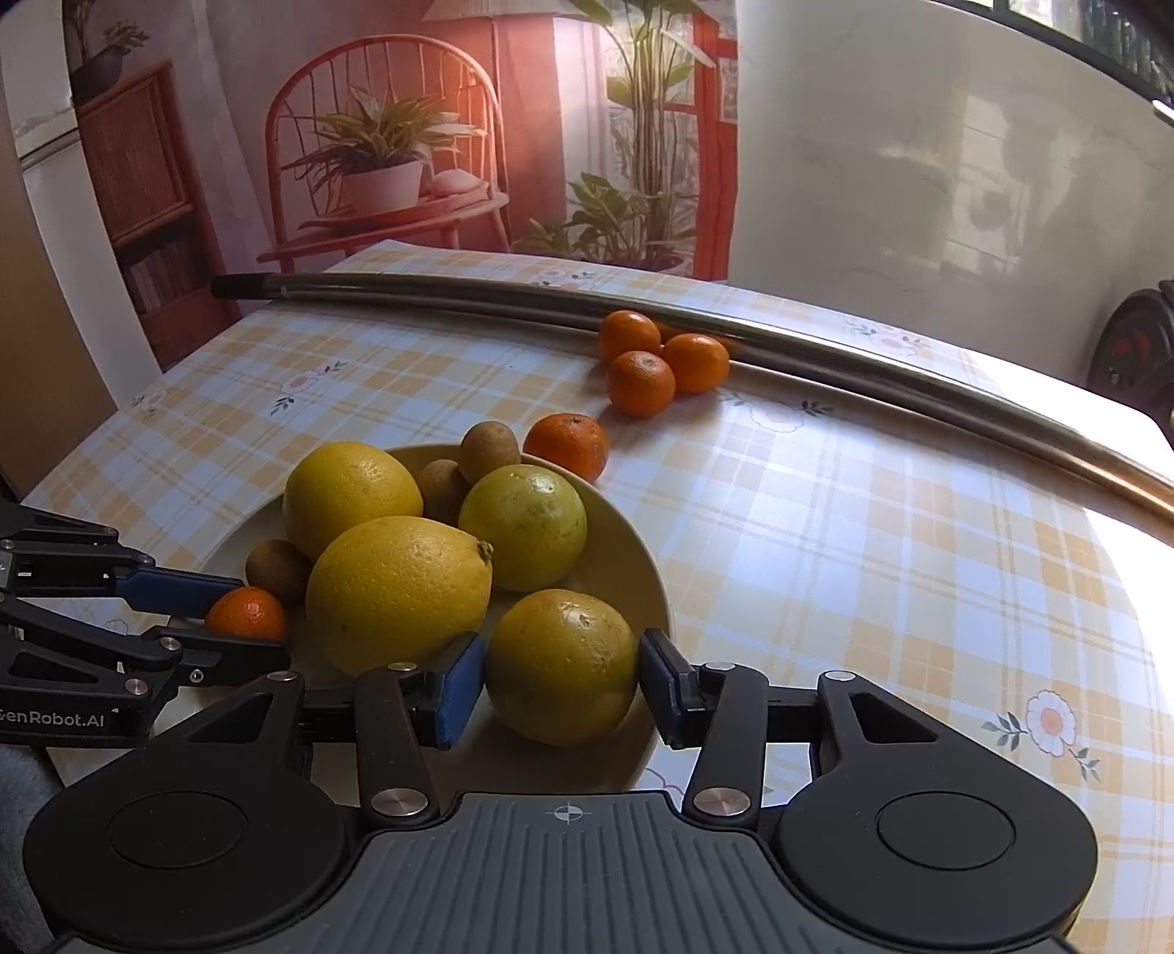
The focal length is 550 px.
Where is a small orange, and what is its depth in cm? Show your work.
Pixel: (572, 442)
Edges: (535, 424), (608, 458)
Size in the image = sqrt((608 - 535)^2 + (458 - 424)^2) = 81 px
Actual size: about 3.7 cm
Depth = focal length * actual size / size in the image = 550 * 3.7 / 81 = 25.1 cm
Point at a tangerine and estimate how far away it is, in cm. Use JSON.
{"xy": [250, 610], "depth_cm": 17.9}
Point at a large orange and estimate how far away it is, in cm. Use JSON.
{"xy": [698, 362], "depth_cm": 29.6}
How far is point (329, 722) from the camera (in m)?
0.085
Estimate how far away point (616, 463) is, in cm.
27.4
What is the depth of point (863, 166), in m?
0.951
